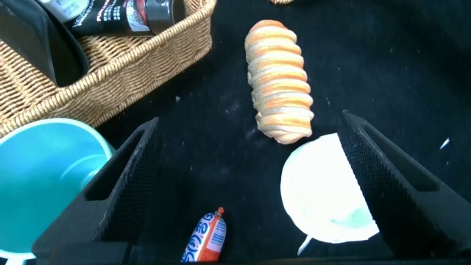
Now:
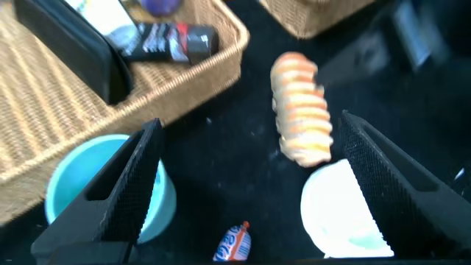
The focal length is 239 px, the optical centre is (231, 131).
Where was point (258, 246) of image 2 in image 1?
[234, 232]
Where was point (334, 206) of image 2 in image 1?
[316, 185]
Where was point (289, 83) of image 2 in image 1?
[265, 53]
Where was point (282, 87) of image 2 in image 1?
[258, 58]
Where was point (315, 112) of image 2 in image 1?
[294, 85]
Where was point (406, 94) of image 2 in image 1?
[392, 61]
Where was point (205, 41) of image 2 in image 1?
[166, 6]
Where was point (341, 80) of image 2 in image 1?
[323, 48]
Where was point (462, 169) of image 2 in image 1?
[448, 138]
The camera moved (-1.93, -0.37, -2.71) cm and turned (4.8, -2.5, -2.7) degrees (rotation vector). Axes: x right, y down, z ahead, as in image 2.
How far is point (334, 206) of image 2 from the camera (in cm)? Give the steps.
Same point in image 1: (316, 185)
Lens distortion: small
Corrected for the turn = (316, 185) rotated by (-4.8, 2.5, 2.7) degrees = (327, 212)
Shift in x = 327 − 334 = -7 px, too small to triangulate
Depth by eye ≈ 25.5 cm
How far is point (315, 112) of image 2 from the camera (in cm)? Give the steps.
Same point in image 1: (294, 85)
Lens distortion: small
Corrected for the turn = (294, 85) rotated by (-4.8, 2.5, 2.7) degrees = (306, 108)
Shift in x = 306 − 315 = -9 px, too small to triangulate
Depth by eye ≈ 26.3 cm
